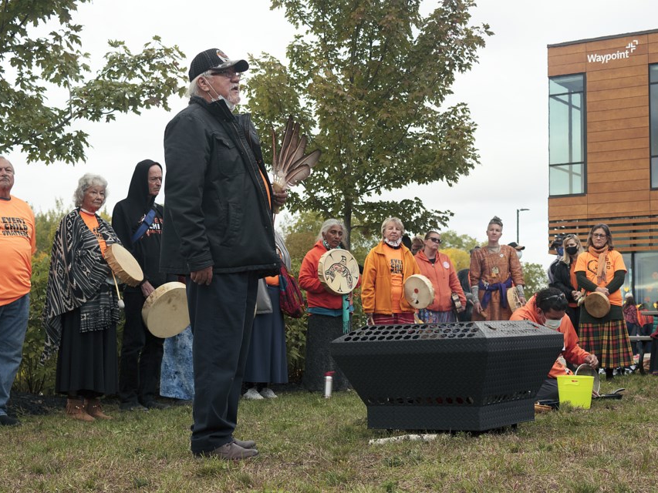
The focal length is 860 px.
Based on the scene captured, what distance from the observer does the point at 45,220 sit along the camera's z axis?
157ft

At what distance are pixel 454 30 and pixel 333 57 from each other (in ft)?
7.40

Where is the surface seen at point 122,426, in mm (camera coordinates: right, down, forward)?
(-1659, 1446, 6916)

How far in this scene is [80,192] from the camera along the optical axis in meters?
7.73

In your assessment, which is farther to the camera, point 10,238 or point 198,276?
point 10,238

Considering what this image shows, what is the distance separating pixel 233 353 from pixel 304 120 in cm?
1059

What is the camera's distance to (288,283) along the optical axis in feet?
33.3

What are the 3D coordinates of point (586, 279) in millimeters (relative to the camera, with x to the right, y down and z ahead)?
(3493, 444, 11692)

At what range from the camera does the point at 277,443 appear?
5621mm

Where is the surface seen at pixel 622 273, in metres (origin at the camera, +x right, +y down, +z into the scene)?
(4.00, 0.36, 11.75)

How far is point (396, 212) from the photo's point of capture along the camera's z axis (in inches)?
599

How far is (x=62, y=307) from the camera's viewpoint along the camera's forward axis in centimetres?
747

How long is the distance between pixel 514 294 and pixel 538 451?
6.67 metres

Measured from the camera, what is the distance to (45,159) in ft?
32.7

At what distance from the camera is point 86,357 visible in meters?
7.48

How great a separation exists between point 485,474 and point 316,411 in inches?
146

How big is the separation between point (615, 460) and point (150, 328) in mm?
4530

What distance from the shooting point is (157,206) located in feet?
27.7

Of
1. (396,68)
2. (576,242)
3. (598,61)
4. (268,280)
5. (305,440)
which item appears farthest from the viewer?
(598,61)

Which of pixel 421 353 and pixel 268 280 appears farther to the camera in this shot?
pixel 268 280

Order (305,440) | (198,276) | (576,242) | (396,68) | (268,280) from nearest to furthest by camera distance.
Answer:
(198,276) < (305,440) < (268,280) < (576,242) < (396,68)

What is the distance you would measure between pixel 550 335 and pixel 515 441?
106 cm

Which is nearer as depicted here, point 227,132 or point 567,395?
point 227,132
